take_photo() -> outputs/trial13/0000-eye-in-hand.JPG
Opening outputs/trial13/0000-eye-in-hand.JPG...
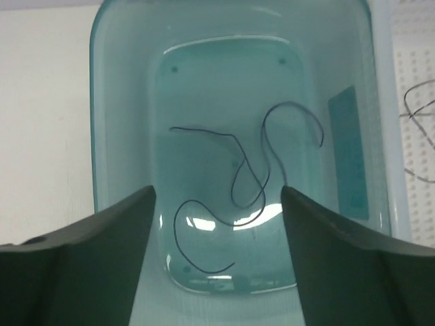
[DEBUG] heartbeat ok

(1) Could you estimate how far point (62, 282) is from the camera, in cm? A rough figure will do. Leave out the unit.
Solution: 7
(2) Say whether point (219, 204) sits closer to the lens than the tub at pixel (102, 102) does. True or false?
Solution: False
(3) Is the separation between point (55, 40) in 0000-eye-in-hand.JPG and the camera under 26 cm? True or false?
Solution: False
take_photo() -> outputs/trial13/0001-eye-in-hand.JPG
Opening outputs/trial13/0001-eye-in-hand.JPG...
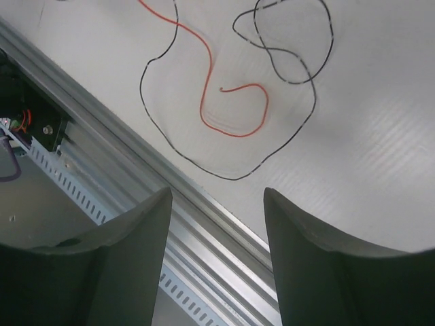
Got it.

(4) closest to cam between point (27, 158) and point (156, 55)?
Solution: point (156, 55)
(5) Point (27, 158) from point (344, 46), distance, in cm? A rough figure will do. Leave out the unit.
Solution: 49
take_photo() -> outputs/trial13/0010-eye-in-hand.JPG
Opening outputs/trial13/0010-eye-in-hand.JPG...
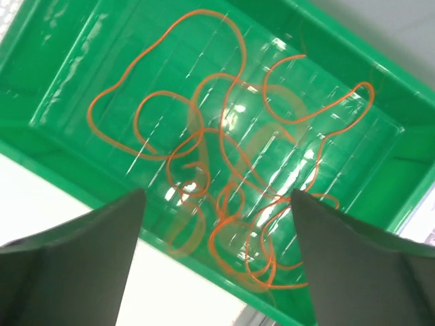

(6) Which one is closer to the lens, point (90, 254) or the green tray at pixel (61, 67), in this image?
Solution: point (90, 254)
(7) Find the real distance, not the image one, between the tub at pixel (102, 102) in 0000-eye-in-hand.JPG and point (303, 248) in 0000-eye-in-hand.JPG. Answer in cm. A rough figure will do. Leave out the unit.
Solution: 22
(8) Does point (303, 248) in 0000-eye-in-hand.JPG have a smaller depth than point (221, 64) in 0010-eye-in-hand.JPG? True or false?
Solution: True
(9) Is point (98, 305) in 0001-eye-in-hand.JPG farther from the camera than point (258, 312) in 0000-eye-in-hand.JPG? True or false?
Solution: False
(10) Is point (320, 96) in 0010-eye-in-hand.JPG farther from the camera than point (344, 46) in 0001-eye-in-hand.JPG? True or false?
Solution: True
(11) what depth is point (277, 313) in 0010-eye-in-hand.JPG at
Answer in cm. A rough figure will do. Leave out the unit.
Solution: 24
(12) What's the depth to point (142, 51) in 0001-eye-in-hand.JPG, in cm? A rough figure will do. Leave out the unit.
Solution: 30
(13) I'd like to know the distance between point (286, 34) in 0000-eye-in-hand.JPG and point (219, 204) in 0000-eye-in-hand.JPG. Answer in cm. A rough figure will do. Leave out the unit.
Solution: 22
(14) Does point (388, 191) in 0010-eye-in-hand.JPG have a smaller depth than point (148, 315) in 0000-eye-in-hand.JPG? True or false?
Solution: True
